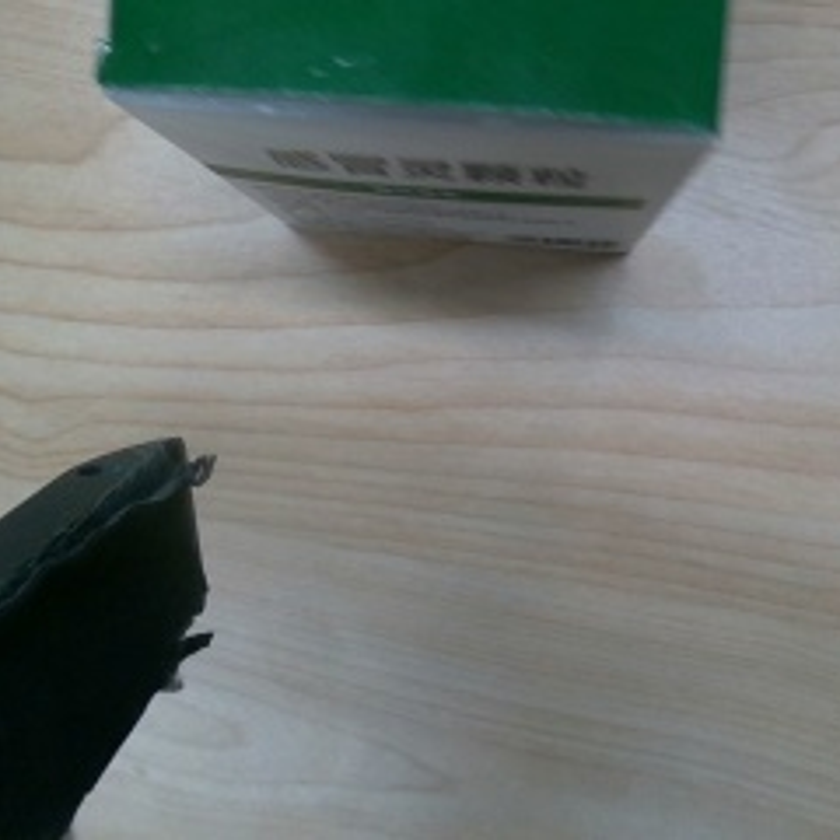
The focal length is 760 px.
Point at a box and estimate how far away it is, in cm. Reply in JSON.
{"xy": [418, 106], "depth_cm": 8.7}
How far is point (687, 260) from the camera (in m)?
0.16
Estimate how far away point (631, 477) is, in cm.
16.6
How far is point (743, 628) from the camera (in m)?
0.17
